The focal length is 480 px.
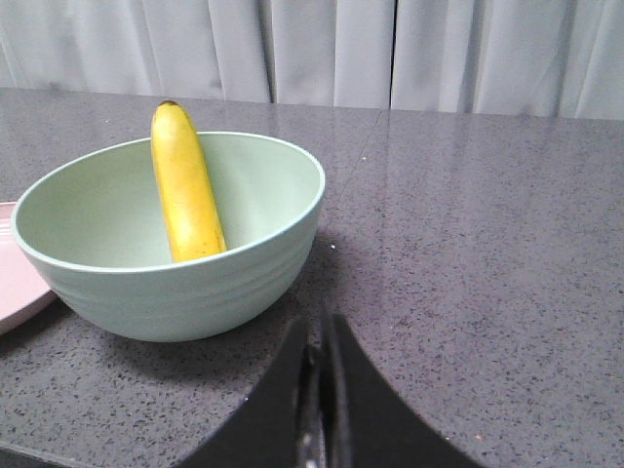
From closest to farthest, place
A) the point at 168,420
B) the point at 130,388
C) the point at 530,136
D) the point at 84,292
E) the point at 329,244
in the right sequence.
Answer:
the point at 84,292
the point at 168,420
the point at 130,388
the point at 329,244
the point at 530,136

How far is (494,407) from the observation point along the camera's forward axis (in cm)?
27.5

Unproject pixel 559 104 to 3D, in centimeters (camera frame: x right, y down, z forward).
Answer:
(35.7, -16.8, 69.1)

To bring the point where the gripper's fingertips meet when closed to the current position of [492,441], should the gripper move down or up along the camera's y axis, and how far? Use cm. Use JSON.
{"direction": "down", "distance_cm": 8.4}

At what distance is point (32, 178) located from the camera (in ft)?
1.890

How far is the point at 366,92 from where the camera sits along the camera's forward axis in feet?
2.466

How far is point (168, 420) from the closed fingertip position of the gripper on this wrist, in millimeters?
196

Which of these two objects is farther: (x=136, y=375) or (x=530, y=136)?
(x=530, y=136)

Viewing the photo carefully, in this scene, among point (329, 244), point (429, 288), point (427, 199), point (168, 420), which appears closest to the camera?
point (168, 420)

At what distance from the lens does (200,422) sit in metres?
0.273

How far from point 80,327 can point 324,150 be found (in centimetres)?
37.0

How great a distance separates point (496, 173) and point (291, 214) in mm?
283

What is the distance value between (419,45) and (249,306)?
542mm

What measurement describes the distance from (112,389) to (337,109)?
0.573 m

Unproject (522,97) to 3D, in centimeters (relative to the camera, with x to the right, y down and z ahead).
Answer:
(30.6, -17.9, 69.4)

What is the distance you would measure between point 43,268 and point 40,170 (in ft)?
1.307

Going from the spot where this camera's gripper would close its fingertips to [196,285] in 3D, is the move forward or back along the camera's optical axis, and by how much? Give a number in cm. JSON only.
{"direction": "forward", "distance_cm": 13.4}

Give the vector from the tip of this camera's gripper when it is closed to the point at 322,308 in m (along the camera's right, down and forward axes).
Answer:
(0.007, 0.030, 0.229)

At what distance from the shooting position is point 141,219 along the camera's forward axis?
400 mm

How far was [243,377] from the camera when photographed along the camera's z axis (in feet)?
0.985

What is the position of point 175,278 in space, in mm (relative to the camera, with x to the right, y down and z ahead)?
(-67, 28, 243)

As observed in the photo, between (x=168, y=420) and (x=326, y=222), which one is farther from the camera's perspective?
(x=326, y=222)

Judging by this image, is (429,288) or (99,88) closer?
(429,288)

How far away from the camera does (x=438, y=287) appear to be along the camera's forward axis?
0.371 m

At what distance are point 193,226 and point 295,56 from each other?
0.488 meters

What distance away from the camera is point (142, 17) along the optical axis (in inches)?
30.98

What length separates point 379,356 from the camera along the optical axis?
311mm
